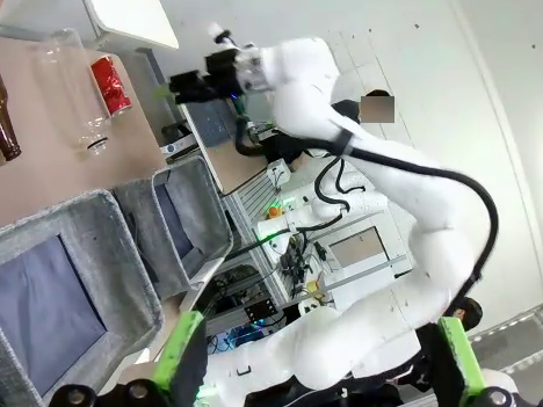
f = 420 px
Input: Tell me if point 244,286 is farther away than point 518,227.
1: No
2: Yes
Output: 1
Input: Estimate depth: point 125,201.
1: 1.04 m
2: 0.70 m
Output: 2
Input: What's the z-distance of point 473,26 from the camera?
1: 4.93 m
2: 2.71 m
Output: 2
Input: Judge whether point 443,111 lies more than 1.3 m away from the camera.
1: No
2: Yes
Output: 2
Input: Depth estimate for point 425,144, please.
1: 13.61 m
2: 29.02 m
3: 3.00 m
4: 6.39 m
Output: 3
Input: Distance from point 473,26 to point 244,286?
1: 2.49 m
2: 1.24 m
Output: 1
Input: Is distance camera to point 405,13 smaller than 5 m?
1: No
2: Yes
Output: 2
